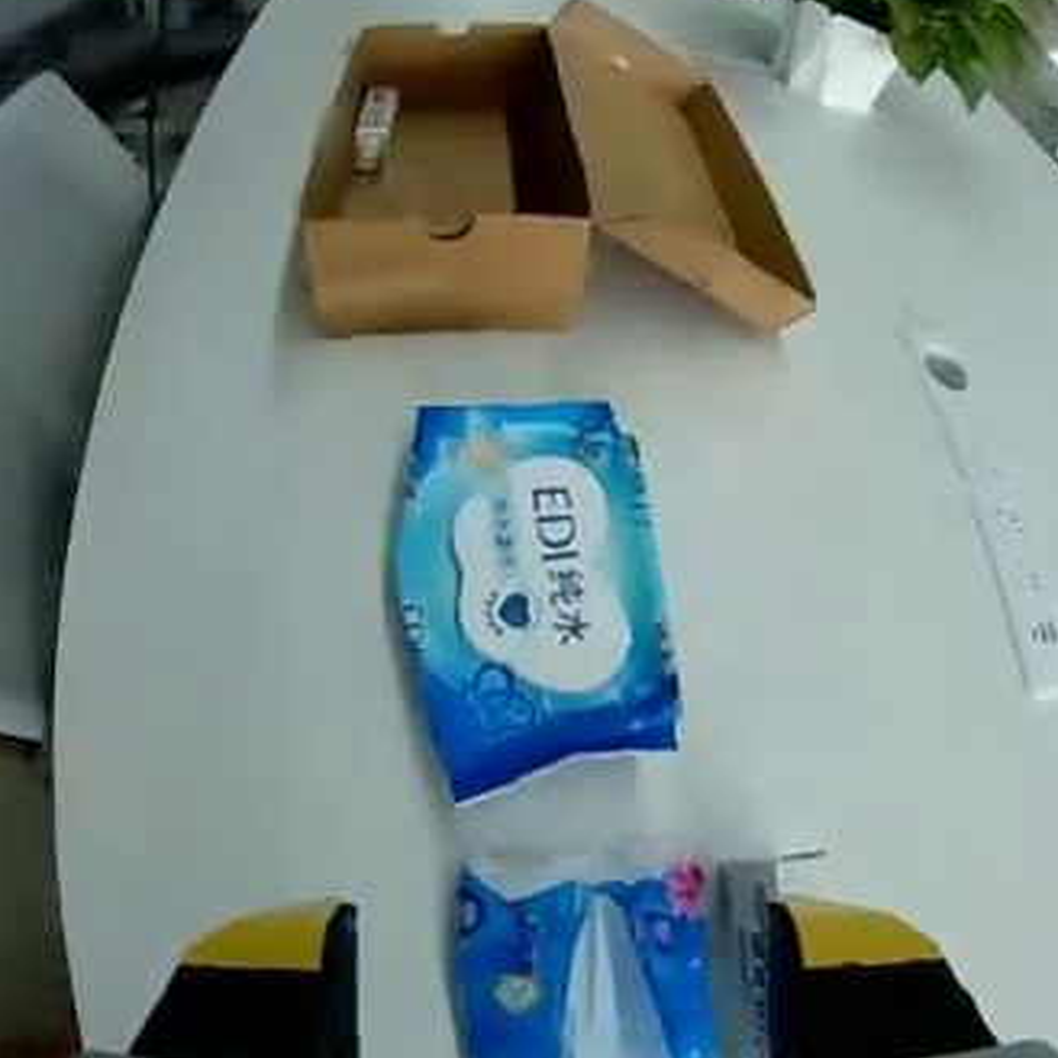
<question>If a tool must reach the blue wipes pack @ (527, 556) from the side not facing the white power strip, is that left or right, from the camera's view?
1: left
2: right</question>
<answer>1</answer>
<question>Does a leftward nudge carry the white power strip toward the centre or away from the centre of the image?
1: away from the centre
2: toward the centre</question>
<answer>2</answer>
